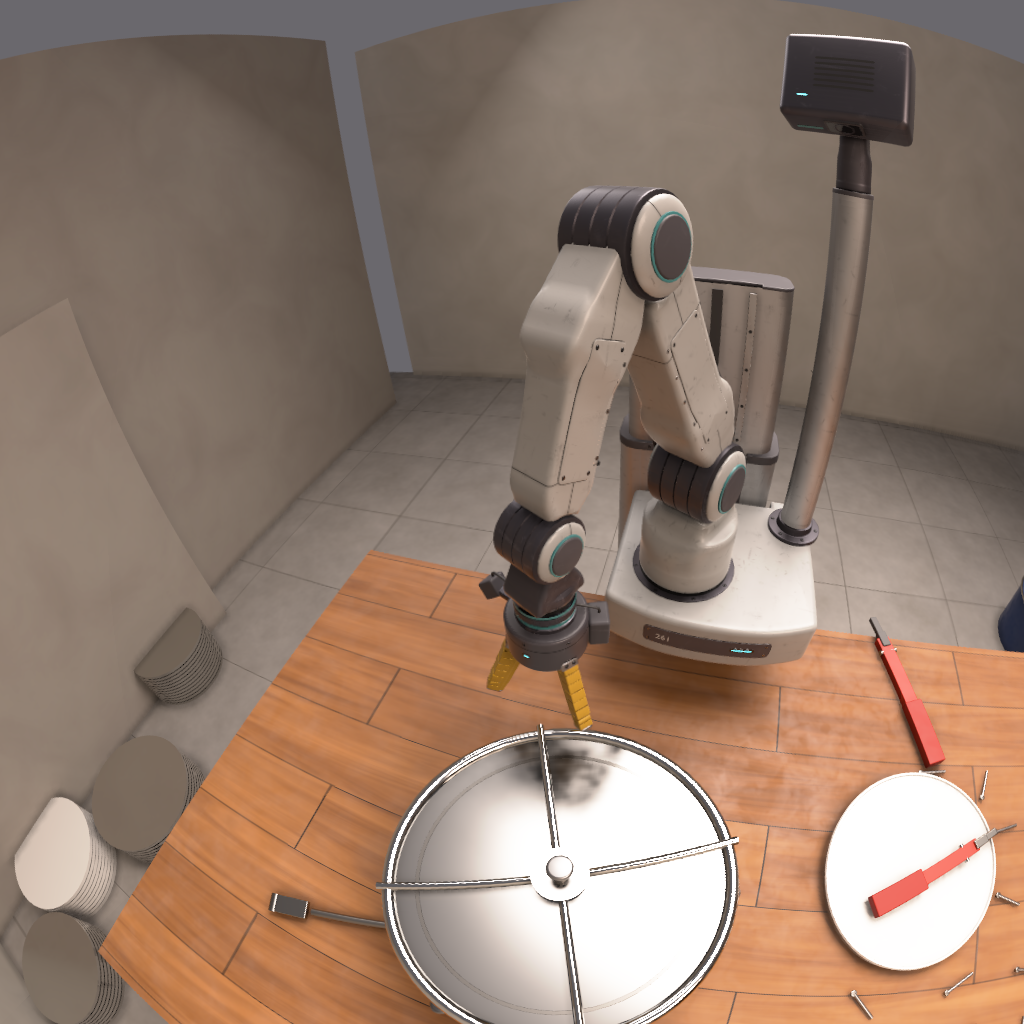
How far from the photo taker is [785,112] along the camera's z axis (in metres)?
0.385

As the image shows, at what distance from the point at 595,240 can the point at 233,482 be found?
2.310 meters

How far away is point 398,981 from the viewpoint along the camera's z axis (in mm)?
443

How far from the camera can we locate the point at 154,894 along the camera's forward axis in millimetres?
504

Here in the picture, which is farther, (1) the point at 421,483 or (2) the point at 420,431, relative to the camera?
(2) the point at 420,431

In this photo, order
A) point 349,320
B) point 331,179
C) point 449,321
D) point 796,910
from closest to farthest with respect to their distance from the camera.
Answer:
1. point 796,910
2. point 331,179
3. point 349,320
4. point 449,321

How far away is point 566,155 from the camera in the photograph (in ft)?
7.941

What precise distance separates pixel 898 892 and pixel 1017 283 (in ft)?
10.933

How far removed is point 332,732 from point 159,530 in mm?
1391

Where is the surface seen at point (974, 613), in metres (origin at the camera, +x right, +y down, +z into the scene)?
(1.914, 0.420, 1.493)

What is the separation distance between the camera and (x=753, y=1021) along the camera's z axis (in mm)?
346

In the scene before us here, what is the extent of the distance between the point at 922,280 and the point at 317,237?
3399 mm

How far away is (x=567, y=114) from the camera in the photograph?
225.5cm

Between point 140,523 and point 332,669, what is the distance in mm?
1268

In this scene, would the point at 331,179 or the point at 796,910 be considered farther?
the point at 331,179

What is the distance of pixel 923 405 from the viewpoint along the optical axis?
2.477 m

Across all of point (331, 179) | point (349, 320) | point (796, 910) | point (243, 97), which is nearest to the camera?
point (796, 910)

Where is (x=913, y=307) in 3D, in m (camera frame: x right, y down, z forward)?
(2.319, -1.181, 2.172)

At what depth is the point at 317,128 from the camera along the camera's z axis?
2114mm

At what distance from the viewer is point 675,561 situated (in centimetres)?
64.5

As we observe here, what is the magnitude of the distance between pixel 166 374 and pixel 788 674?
89.74 inches

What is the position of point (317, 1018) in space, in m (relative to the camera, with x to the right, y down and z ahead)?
(-0.247, 0.643, 0.392)

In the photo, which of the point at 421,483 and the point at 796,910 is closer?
the point at 796,910
